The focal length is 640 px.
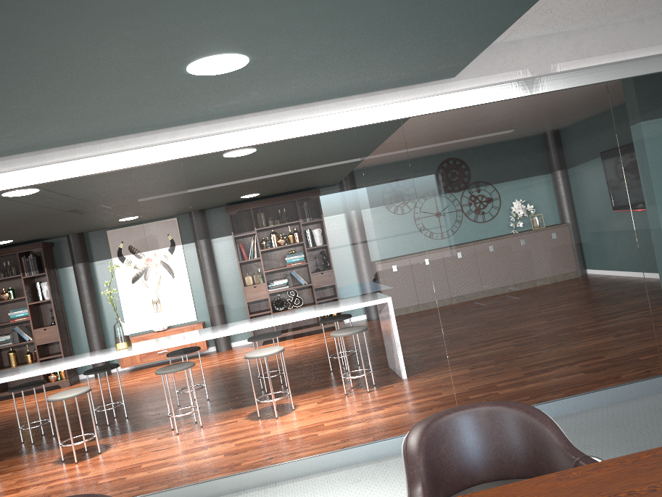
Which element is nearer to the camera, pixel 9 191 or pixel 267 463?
pixel 267 463

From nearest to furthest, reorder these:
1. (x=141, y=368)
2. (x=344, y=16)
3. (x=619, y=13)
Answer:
(x=344, y=16), (x=619, y=13), (x=141, y=368)

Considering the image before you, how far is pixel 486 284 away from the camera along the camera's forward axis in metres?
3.75

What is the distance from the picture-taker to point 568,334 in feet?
12.5

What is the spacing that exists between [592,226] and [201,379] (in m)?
2.44

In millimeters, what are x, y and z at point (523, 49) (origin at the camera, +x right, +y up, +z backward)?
(1103, 1141, -3685)

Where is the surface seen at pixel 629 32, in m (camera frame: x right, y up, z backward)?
(1.75, 1.26, -3.75)

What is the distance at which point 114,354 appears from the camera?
5194 millimetres

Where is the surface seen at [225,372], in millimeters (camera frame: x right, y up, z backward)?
(-591, -692, -3592)

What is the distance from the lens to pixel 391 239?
3.69m

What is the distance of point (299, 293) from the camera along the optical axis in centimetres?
364

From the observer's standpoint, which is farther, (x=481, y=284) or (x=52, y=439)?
(x=52, y=439)

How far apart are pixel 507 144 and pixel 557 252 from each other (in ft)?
2.30

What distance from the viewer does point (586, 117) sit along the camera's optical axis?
150 inches

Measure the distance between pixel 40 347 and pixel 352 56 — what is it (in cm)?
754

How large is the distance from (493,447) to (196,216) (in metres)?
2.32

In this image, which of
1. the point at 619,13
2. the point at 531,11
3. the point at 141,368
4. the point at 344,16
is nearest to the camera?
the point at 344,16

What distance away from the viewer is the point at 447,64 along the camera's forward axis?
3256mm

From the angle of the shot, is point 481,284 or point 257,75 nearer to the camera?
point 257,75

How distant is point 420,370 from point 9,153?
99.1 inches

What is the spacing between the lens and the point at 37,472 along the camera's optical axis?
15.6 ft

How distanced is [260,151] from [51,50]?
167 cm

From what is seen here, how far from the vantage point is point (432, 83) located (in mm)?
3629
